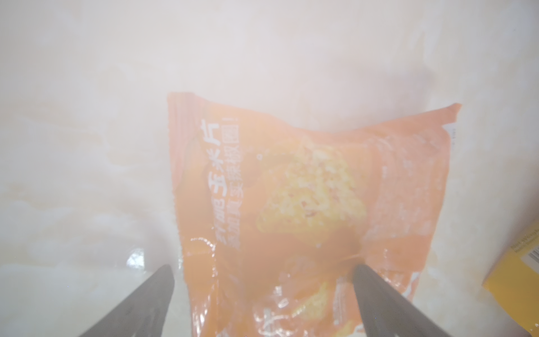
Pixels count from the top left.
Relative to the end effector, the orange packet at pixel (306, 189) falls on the right.
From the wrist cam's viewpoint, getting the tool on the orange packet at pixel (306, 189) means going up.
